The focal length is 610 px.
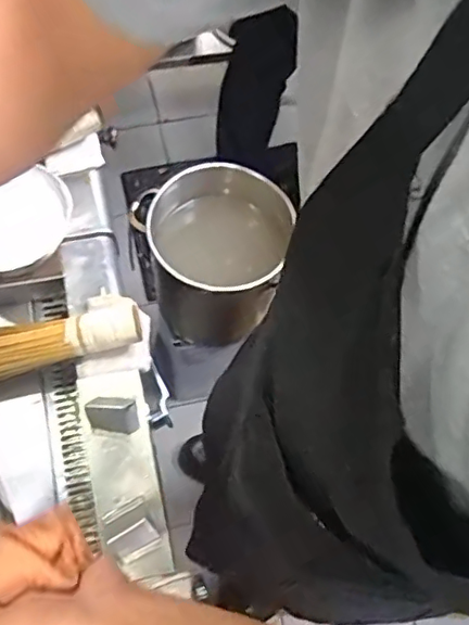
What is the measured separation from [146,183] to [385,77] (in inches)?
61.05

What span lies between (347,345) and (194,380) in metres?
1.15

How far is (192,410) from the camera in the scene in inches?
58.96

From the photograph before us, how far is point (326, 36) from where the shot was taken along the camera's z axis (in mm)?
294

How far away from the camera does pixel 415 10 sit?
0.24 meters

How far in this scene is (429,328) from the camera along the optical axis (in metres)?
0.27

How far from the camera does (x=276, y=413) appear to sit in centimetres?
44.1

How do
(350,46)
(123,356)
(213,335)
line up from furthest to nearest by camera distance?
(213,335) → (123,356) → (350,46)

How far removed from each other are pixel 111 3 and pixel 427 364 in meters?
0.22

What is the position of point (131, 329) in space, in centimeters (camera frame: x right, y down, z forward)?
(-13.0, 2.5, 76.2)

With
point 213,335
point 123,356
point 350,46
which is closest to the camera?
point 350,46

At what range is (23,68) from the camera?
0.33 meters

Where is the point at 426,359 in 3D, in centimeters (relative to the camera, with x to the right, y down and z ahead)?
(8.4, 2.3, 27.4)

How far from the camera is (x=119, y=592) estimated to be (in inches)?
15.46

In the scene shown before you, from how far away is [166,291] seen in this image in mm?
1234

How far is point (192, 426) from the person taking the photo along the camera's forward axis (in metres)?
1.50

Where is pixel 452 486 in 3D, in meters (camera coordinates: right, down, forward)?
(0.098, 0.080, 0.276)

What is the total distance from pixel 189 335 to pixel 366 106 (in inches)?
38.71

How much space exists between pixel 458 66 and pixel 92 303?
25.42 inches

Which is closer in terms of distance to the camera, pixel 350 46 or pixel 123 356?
pixel 350 46

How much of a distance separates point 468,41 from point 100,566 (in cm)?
37.5

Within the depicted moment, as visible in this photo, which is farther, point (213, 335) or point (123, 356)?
point (213, 335)
